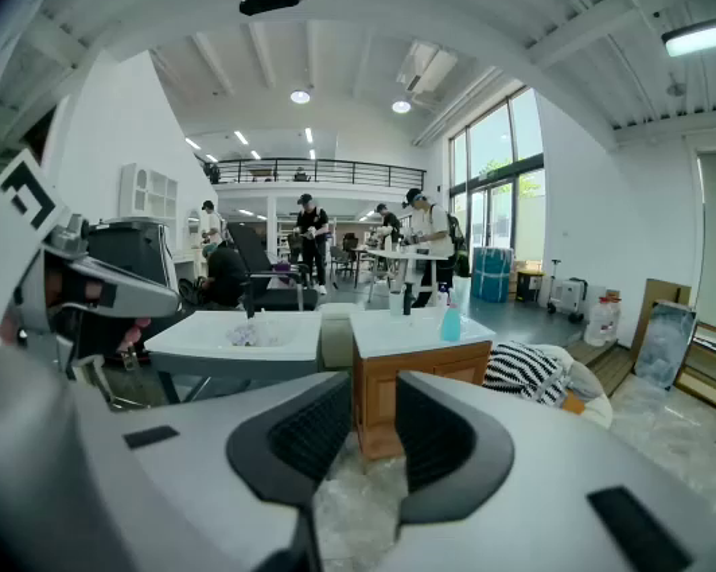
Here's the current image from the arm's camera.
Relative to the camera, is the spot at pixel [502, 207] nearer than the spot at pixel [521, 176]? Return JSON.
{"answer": false}

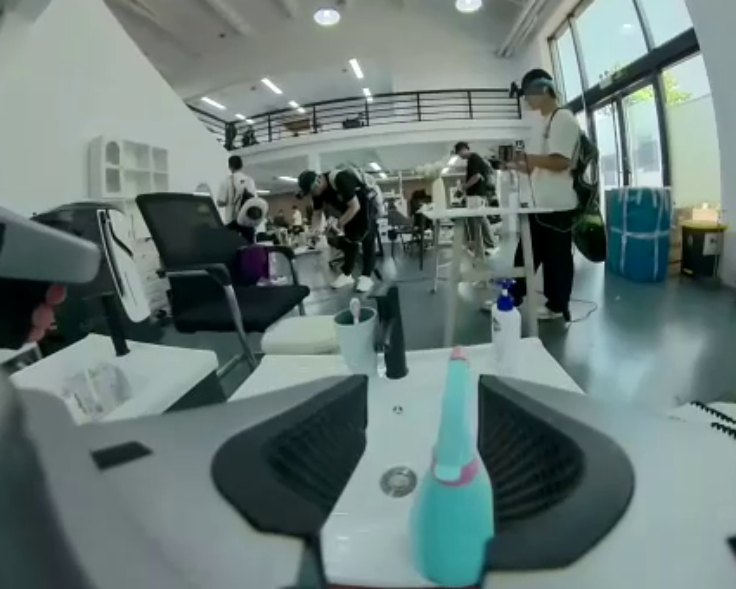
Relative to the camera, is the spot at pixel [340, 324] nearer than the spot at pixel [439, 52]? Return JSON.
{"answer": true}

